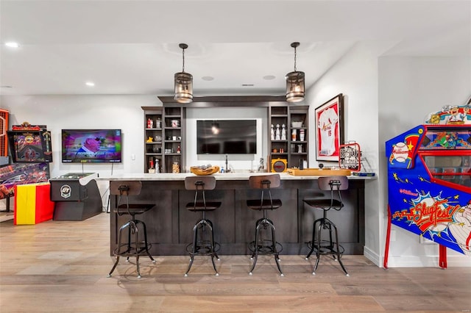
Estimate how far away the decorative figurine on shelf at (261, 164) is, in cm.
490.2
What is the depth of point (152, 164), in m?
4.94
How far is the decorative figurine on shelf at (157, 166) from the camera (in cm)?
487.9
